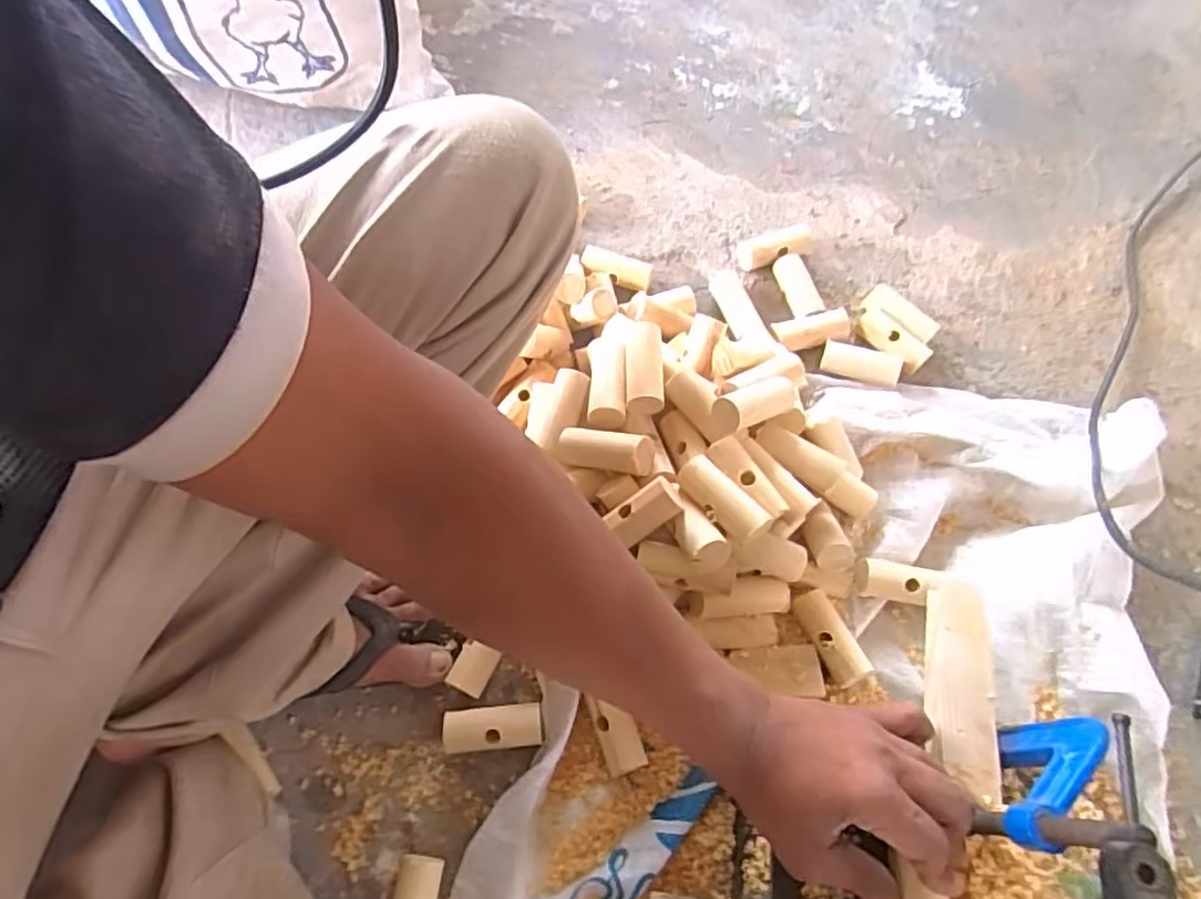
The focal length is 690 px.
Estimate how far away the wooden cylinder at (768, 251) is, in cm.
74.5
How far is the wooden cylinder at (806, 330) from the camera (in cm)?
70.0
